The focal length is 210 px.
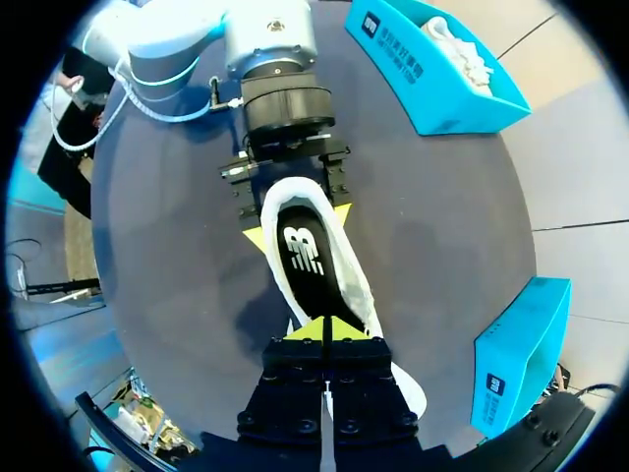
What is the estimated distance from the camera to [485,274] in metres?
0.32

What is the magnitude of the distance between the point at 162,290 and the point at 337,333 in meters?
0.28

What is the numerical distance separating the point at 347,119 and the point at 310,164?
0.333 ft

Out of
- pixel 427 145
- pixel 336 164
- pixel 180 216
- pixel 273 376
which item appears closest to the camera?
pixel 273 376

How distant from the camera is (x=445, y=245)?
0.30m

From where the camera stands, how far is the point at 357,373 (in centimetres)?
7.1

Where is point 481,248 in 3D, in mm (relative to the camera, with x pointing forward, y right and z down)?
(316, 289, 12)

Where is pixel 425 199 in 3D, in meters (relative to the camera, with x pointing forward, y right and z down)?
(0.296, 0.151, -0.067)

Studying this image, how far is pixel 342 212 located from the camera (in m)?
0.23

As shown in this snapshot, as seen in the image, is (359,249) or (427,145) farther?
(427,145)

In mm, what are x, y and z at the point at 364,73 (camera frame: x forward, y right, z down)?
(292, 67, -320)

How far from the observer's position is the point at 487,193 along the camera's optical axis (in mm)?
327

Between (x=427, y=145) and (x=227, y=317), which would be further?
(x=427, y=145)

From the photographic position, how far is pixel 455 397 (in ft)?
0.99

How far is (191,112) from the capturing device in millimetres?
239

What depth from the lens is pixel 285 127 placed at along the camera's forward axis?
0.382 feet

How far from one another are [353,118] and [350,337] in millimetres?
308

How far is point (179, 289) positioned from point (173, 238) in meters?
0.07

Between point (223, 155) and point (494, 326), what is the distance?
23.07 inches

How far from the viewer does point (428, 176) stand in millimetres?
300

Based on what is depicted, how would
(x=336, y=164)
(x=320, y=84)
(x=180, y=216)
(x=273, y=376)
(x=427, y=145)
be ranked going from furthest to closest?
(x=427, y=145) > (x=320, y=84) > (x=180, y=216) > (x=336, y=164) > (x=273, y=376)

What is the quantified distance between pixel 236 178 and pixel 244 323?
18.3cm

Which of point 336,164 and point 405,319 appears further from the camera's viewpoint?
point 405,319
